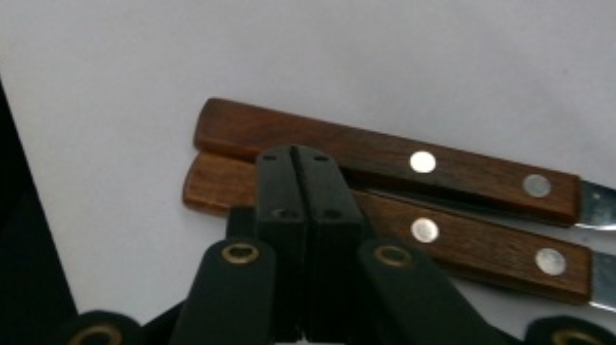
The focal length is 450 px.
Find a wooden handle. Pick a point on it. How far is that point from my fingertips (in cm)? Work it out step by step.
Where the fingertips would meet: at (281, 174), depth ≈ 11.2 cm
Wooden handle: at (241, 130), depth ≈ 12.1 cm
Ahead = object depth - fingertip depth = 12.1 - 11.2 = 0.9 cm
Right of the fingertips ≈ -1.0 cm
Down from the fingertips ≈ -1.1 cm
Distance = √(ahead² + right² + down²) = √(0.9² + (-1.0)² + (-1.1)²) = 1.7 cm
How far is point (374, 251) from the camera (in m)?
0.069
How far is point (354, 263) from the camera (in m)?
0.070
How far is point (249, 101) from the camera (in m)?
0.137
